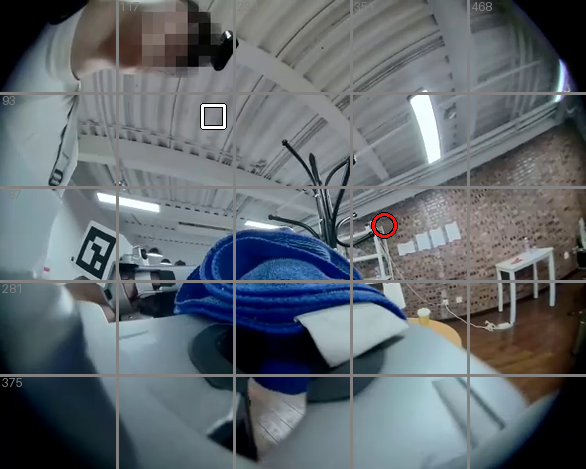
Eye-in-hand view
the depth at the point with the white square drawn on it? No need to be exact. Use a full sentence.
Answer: The distance between the lens and the point with the white square drawn on it is 1.1 metres.
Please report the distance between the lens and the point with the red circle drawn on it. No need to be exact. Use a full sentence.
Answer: Along the camera's viewing axis, the point with the red circle drawn on it is 2.3 metres out.
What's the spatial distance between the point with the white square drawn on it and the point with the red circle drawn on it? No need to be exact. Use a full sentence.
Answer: Going straight from the point with the white square drawn on it to the point with the red circle drawn on it covers 3.0 metres.
